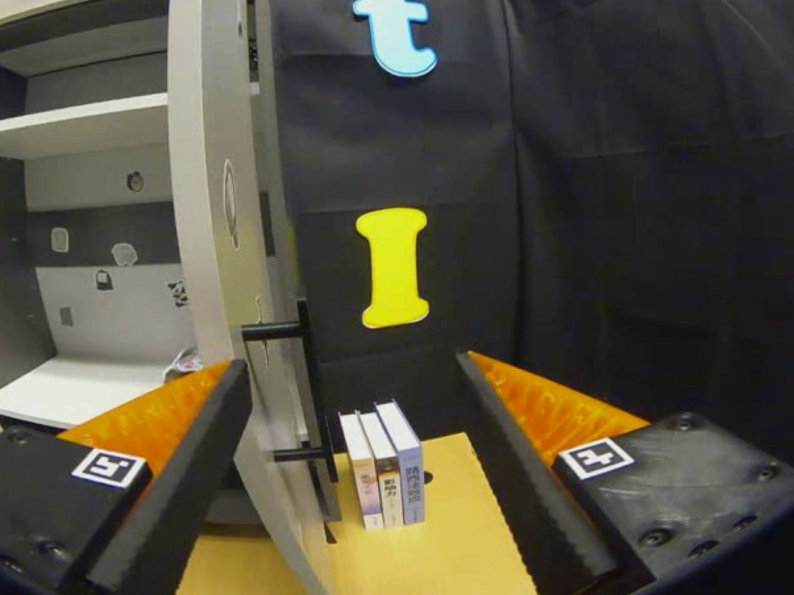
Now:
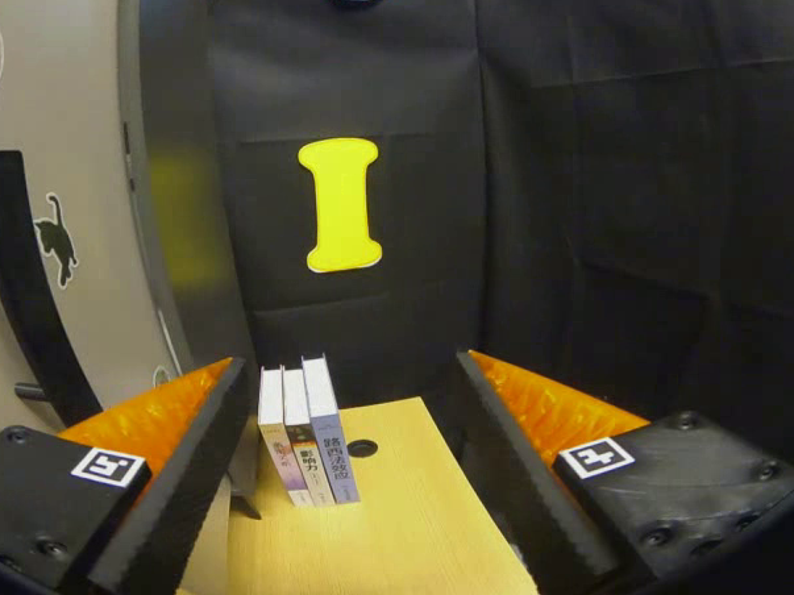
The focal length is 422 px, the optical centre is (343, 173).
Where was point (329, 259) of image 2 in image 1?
[381, 316]
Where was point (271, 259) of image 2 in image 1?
[330, 317]
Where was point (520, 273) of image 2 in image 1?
[551, 323]
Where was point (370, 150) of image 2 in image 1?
[420, 219]
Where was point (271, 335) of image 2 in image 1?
[332, 383]
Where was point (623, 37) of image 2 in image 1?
[646, 115]
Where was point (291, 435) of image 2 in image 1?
[379, 467]
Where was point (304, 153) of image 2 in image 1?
[361, 222]
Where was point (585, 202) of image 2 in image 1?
[611, 259]
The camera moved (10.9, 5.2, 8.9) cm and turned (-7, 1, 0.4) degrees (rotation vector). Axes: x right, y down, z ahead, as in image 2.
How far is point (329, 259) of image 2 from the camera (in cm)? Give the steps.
In image 1: (381, 316)
Lens distortion: too large to triangulate
Estimated depth ~ 93.2 cm
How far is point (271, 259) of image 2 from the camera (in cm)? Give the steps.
In image 1: (330, 317)
Lens distortion: too large to triangulate
Estimated depth ~ 90.3 cm
